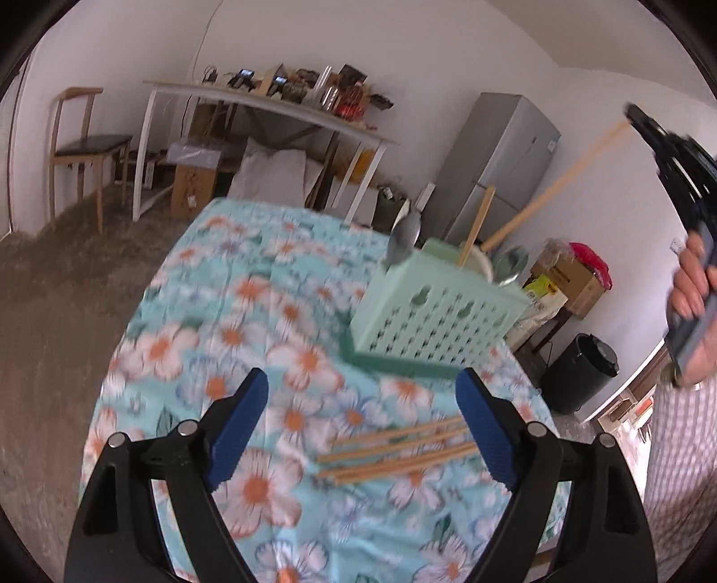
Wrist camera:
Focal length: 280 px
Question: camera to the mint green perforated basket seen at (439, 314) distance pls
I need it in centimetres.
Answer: Roughly 26.0 centimetres

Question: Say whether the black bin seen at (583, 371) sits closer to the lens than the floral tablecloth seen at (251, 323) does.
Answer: Nope

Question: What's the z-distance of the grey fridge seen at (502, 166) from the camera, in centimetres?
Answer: Roughly 171.0 centimetres

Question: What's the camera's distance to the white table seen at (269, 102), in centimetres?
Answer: Roughly 85.2 centimetres

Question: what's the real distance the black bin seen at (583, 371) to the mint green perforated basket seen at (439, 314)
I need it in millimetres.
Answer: Roughly 1413 millimetres

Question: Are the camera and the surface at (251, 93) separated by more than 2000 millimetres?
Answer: Nope

